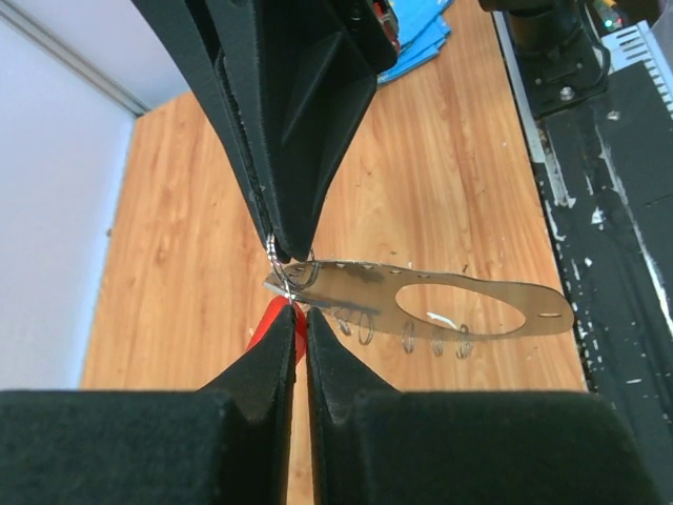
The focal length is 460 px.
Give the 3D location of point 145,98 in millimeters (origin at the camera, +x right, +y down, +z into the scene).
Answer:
(-417, -336, 961)

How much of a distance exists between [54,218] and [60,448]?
2.867ft

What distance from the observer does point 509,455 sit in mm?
33

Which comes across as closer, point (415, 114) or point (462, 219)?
point (462, 219)

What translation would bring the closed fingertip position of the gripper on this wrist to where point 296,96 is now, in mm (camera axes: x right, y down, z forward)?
(-2, -71, 1)

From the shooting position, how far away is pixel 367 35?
163 millimetres

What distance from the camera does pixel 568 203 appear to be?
451 mm

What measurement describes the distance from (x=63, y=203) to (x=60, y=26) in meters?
0.331

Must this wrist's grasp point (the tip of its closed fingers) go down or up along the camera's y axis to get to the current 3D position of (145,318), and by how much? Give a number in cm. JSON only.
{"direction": "down", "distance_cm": 8.2}

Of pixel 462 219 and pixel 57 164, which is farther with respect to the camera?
pixel 57 164

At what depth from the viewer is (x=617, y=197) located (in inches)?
16.72

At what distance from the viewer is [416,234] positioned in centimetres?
51.1

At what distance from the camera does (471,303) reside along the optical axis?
17.78 inches

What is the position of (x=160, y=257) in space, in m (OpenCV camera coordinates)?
(-0.289, 0.008, 0.724)

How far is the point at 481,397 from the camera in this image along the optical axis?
35mm

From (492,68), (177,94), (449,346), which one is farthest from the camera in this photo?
(177,94)

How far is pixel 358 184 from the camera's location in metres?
0.579

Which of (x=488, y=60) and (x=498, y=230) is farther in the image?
(x=488, y=60)

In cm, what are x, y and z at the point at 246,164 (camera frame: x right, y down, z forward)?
(-2.8, -2.7, 14.0)

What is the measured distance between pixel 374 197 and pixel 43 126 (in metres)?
0.637

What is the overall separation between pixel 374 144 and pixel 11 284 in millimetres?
595

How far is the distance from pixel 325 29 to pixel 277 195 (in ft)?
0.206

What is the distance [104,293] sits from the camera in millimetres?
767

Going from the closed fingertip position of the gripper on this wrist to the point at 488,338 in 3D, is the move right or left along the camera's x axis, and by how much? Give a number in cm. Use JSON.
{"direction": "right", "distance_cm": 14.8}

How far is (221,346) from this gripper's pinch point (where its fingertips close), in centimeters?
47.3

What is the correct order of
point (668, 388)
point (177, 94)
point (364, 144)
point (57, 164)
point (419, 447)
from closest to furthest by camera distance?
point (419, 447), point (668, 388), point (364, 144), point (57, 164), point (177, 94)

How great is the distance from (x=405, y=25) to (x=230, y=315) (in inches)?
17.98
